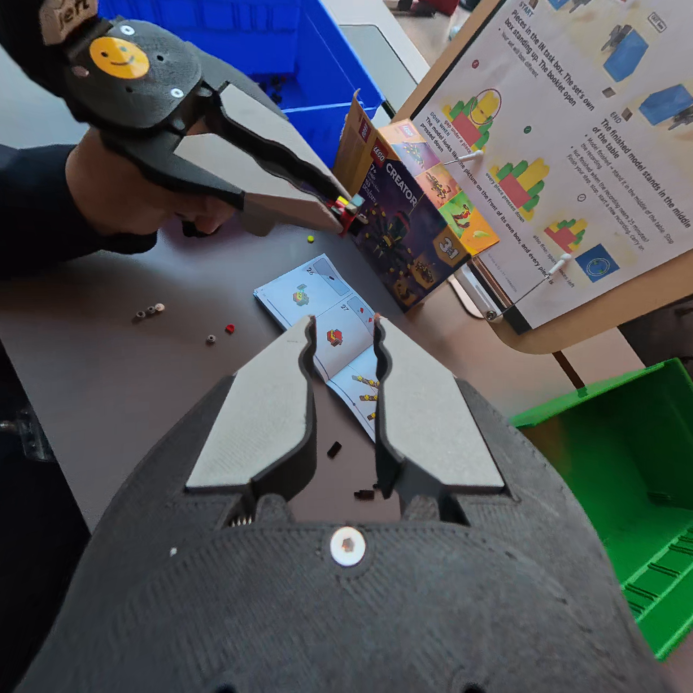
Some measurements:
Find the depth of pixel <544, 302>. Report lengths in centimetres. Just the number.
32.8
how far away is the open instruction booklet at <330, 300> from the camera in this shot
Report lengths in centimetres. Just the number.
35.4
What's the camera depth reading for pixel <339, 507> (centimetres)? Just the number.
30.2
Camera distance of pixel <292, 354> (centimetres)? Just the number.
10.5
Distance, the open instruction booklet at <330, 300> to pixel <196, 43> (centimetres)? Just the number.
37.8
